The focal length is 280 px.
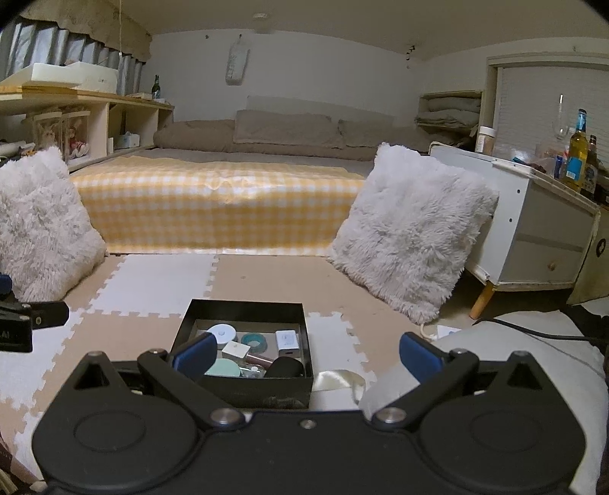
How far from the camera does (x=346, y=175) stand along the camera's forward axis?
3.189 feet

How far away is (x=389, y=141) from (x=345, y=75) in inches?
25.97

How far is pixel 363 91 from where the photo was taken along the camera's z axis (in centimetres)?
194.5

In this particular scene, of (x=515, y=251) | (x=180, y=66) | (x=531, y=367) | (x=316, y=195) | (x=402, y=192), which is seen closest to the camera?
(x=531, y=367)

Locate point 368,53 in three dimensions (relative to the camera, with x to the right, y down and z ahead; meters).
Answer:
(0.463, -1.679, 1.778)

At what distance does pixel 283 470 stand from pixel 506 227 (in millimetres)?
624

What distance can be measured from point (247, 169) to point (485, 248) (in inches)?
27.72

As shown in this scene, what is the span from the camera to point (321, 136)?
1.806 m

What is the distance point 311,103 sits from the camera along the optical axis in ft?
6.359

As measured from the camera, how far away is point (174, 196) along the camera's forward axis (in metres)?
0.666

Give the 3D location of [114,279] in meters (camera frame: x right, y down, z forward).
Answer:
(-0.507, 0.040, 0.604)

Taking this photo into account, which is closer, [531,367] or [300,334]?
[531,367]

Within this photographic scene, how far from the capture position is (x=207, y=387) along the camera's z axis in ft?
1.079

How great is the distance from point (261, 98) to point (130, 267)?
1.721 metres

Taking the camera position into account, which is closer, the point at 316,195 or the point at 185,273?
the point at 185,273

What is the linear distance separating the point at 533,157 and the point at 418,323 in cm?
60.4

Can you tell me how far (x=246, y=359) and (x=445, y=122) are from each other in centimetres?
205.8

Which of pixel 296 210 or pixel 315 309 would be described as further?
pixel 296 210

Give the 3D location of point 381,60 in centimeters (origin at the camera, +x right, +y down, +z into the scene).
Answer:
(57.1, -164.9, 181.4)

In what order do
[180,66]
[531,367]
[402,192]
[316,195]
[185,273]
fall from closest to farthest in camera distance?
[531,367] < [402,192] < [185,273] < [316,195] < [180,66]

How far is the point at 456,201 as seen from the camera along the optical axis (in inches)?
21.02

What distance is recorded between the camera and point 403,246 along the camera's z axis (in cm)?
59.5

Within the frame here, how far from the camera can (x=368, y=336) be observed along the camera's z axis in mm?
532
